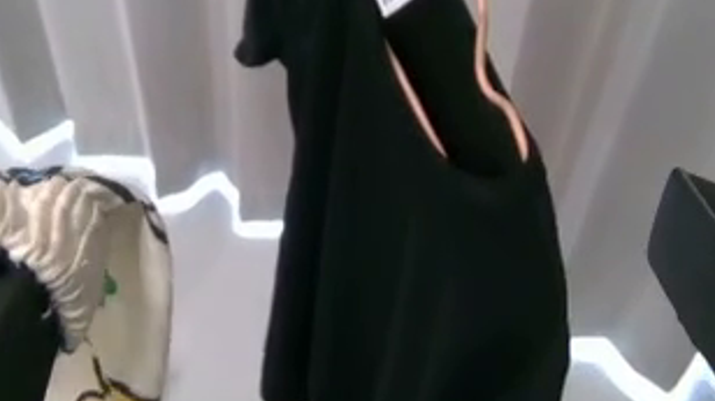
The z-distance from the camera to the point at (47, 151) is 63 inches.
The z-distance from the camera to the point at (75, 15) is 54 inches.
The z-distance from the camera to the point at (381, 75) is 17 inches.
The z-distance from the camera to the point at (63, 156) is 64 inches.
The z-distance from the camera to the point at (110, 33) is 55 inches.
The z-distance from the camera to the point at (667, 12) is 38 inches.
